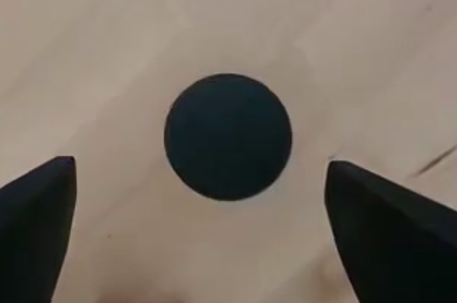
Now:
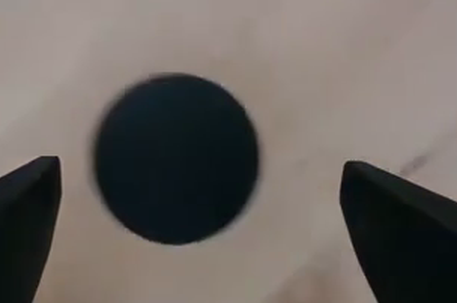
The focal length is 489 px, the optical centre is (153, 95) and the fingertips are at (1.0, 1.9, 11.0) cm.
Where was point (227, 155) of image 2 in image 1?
[266, 140]
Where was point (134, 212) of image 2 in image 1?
[196, 179]
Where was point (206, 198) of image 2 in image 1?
[250, 170]
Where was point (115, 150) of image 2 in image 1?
[180, 133]
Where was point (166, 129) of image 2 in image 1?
[219, 116]
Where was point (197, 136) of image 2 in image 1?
[243, 122]
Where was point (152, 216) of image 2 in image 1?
[210, 184]
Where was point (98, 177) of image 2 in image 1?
[167, 153]
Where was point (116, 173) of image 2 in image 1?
[183, 148]
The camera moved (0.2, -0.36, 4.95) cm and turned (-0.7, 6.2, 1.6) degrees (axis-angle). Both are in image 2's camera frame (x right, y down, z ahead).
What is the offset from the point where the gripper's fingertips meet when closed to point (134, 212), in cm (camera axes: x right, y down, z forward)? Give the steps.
In image 1: (196, 179)
Lens distortion: small
With the camera's turn undone = (196, 179) rotated by (0.7, -6.2, -1.6) degrees = (145, 172)
Disparity in y = 172 − 212 = -40 px
Pixels from centre = 172 − 95 = 77 px
Depth = (focal length × move down − pixels from centre × move ahead) ÷ disparity = (489 × (-0.36) − 77 × 4.95) ÷ (-40) = (-176.04 − 381.15) ÷ (-40) = -557.19 ÷ (-40) = 13.9 cm
Right of the camera = (x − centre x) × depth ÷ focal length = (134 − 153) × 13.9 ÷ 489 = -0.5 cm
Down from the camera = (y − centre y) × depth ÷ focal length = (212 − 95) × 13.9 ÷ 489 = 3.3 cm
Offset = (right, down, depth) − fingertips = (-0.5, 3.3, 13.9) − (1.0, 1.9, 11.0) = (-1.5, 1.4, 2.9) cm
Would the fingertips close on that exact spot? no
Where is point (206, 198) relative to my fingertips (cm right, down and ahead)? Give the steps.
In image 1: (250, 170)
Lens distortion: small
With the camera's turn undone = (250, 170) rotated by (0.7, -6.2, -1.6) degrees = (198, 161)
Disparity in y = 161 − 198 = -37 px
Pixels from centre = 161 − 95 = 66 px
Depth = (focal length × move down − pixels from centre × move ahead) ÷ disparity = (489 × (-0.36) − 66 × 4.95) ÷ (-37) = (-176.04 − 326.7) ÷ (-37) = -502.74 ÷ (-37) = 13.6 cm
Right of the camera = (x − centre x) × depth ÷ focal length = (206 − 153) × 13.6 ÷ 489 = 1.5 cm
Down from the camera = (y − centre y) × depth ÷ focal length = (198 − 95) × 13.6 ÷ 489 = 2.9 cm
Offset = (right, down, depth) − fingertips = (1.5, 2.9, 13.6) − (1.0, 1.9, 11.0) = (0.5, 1.0, 2.6) cm
Would the fingertips close on that exact spot? no
